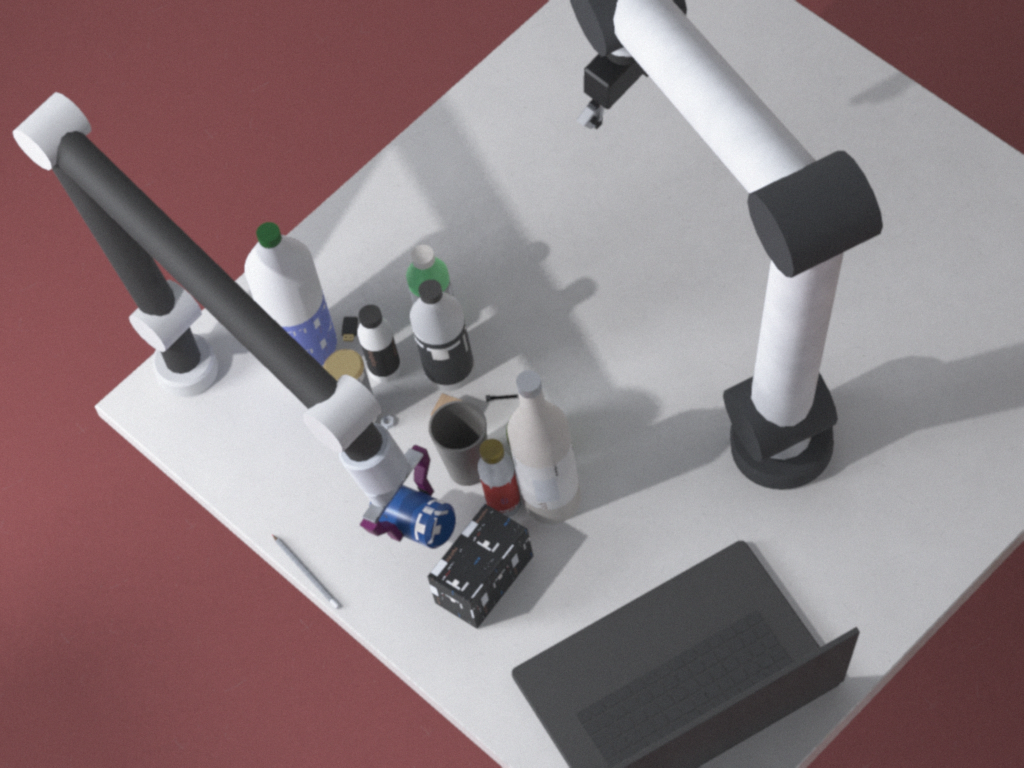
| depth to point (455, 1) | 494 centimeters |
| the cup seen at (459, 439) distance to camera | 377 centimeters |
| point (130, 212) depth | 350 centimeters |
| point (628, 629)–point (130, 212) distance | 81 centimeters |
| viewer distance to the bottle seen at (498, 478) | 365 centimeters |
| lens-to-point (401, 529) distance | 364 centimeters |
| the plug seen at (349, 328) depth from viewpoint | 391 centimeters |
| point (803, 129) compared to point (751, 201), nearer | Point (751, 201) |
